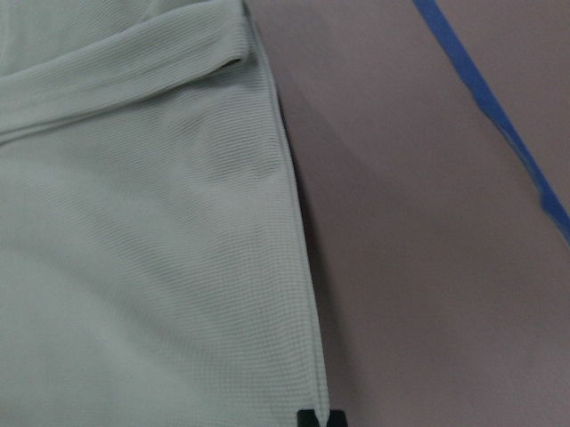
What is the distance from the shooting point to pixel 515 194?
224 mm

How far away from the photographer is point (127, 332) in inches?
10.33

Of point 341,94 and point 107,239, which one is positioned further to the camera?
point 107,239

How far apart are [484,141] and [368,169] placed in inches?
2.52

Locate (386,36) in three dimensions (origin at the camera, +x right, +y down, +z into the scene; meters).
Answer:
(0.058, -0.101, 0.237)

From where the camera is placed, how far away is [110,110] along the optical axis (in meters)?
0.27

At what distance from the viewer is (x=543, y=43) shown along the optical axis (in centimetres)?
21.9

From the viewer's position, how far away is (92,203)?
0.27 meters

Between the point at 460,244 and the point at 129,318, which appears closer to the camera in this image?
the point at 460,244

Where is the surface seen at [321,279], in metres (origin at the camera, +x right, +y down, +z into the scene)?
(0.021, 0.041, 0.249)

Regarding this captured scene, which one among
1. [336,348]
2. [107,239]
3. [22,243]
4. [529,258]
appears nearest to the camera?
[529,258]

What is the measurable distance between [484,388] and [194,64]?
0.26 metres

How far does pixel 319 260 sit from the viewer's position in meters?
0.25

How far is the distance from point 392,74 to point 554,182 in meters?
0.10

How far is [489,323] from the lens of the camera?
9.01 inches

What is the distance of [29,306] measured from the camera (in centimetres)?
28.9

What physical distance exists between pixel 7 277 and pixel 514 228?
33.2cm

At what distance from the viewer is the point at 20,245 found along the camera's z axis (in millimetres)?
290

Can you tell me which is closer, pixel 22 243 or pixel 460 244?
pixel 460 244

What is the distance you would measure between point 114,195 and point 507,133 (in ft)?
0.79

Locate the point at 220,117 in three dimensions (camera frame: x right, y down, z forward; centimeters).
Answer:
(-4.0, -5.7, 25.1)

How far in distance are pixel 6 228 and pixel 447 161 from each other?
0.30 metres

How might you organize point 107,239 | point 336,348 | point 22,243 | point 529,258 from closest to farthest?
point 529,258, point 336,348, point 107,239, point 22,243
